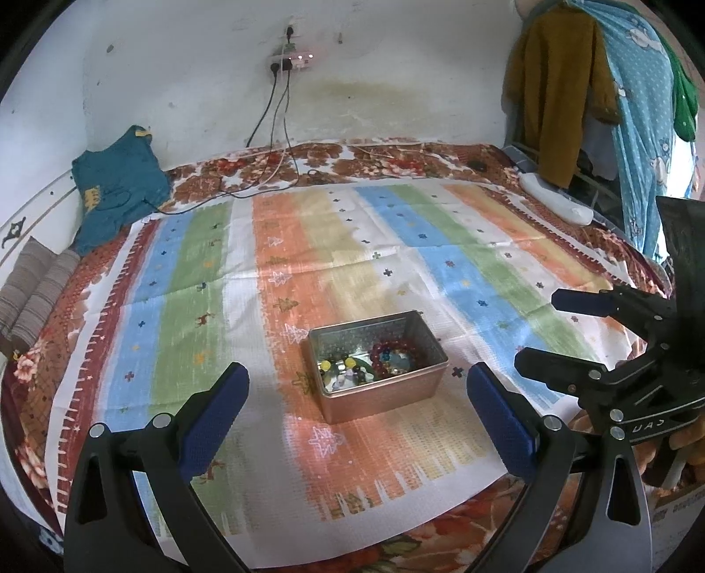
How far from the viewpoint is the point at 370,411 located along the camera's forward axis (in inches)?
11.16

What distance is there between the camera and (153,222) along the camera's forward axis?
0.623 meters

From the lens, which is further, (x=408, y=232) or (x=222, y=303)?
(x=408, y=232)

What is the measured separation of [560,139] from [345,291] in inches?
45.04

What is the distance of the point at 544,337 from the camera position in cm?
39.0

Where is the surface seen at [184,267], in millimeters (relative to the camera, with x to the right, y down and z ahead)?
(-359, -48, 480)

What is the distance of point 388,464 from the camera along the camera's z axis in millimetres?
238

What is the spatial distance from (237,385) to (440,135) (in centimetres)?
140.3

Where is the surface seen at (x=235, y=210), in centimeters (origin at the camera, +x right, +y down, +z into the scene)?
(-33.5, -22.2, 66.9)

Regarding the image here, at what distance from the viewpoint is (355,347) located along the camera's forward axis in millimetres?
348

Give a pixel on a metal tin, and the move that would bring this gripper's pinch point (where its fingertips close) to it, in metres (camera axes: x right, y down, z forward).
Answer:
(377, 388), offset (0.020, 0.063, 0.127)

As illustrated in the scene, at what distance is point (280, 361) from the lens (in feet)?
1.105

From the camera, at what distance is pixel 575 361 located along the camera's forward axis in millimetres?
98

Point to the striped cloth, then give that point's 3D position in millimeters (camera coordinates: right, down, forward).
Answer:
(282, 246), at (-159, -93, 553)

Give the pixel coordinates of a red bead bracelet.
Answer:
(387, 349)

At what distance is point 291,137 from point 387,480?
1.179 m

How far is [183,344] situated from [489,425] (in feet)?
1.335

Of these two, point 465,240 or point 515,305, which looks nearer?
point 515,305

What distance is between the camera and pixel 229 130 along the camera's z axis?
2.898 feet
